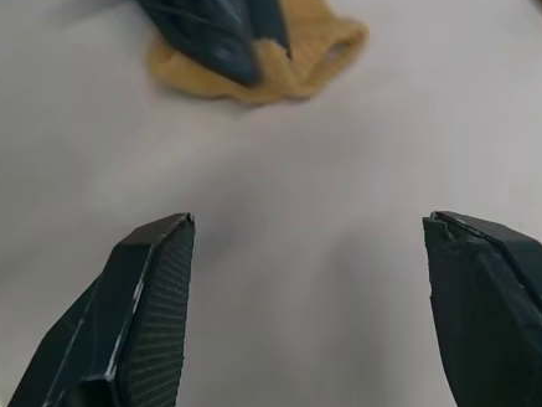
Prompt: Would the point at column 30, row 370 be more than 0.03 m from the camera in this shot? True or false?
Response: True

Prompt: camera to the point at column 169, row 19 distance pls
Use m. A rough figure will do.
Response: 0.15 m

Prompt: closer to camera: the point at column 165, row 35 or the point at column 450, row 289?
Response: The point at column 450, row 289

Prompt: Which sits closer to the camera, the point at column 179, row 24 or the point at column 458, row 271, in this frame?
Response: The point at column 458, row 271

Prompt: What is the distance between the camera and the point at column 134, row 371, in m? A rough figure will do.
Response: 0.06 m

